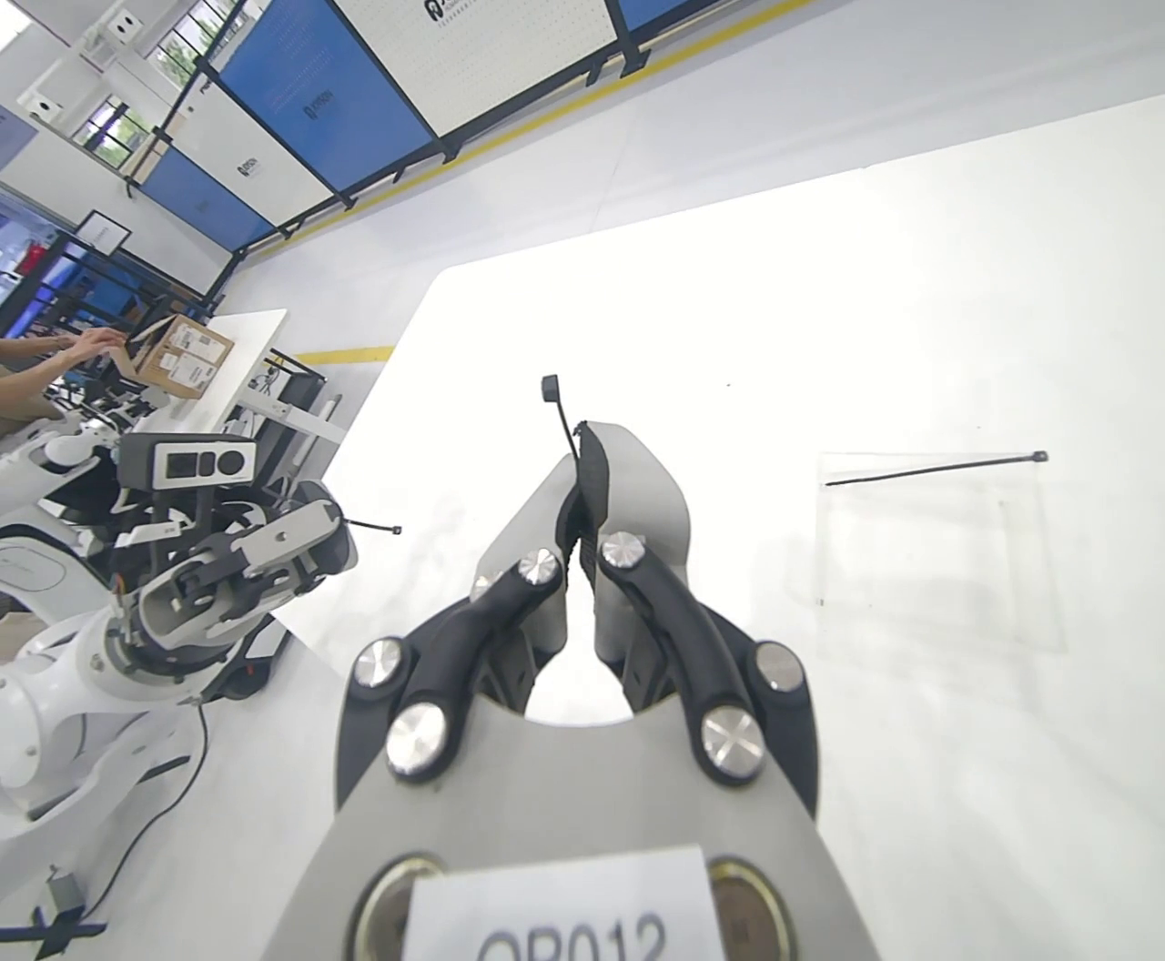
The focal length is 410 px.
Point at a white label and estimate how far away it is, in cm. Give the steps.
Location: (644, 905)
Opposite edges: (410, 903), (713, 903)
Apparent span = 713 - 410 = 303 px
Physical span: about 3.3 cm
Depth = focal length * physical span / apparent span = 410 * 3.3 / 303 = 4.5 cm
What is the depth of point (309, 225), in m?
3.596
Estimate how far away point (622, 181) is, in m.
1.642
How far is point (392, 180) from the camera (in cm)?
298.8
